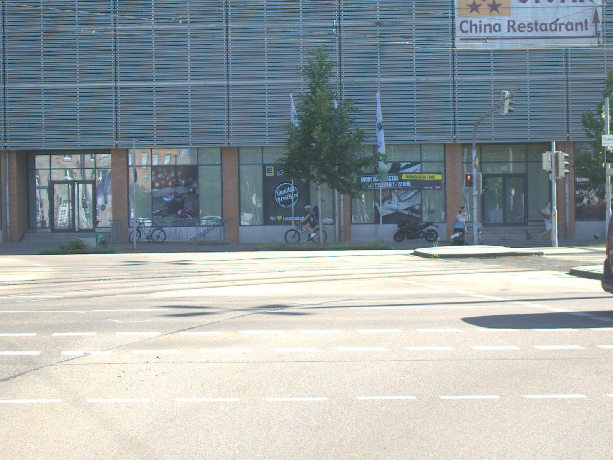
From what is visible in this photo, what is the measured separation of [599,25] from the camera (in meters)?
62.0

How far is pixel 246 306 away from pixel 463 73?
45.1m

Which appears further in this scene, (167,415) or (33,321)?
(33,321)

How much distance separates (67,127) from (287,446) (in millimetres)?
55771

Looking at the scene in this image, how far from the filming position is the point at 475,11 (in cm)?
6208

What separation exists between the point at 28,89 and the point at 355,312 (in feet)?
157

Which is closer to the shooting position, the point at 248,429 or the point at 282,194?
the point at 248,429

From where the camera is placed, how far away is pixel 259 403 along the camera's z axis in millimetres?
10149

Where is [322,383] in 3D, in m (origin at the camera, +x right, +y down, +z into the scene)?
(0.14, 1.30, 11.20)

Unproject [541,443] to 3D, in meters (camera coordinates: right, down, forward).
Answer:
(1.53, 1.38, 8.58)

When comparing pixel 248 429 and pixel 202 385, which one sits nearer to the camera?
pixel 248 429

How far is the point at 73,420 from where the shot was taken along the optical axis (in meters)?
9.33

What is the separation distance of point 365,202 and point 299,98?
585cm

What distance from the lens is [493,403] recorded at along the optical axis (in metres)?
10.2

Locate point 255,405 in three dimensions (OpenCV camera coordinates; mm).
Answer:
(-388, 1327, 10004)

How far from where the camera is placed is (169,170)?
63.2 meters

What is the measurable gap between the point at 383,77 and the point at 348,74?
5.54ft

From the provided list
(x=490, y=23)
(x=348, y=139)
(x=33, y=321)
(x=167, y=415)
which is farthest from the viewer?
(x=490, y=23)

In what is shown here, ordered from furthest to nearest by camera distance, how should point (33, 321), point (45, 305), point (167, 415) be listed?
point (45, 305) > point (33, 321) > point (167, 415)

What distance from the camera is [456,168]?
62919mm

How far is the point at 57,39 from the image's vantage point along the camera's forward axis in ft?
206

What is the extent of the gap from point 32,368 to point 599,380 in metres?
5.13

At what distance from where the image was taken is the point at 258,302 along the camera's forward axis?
63.8 feet
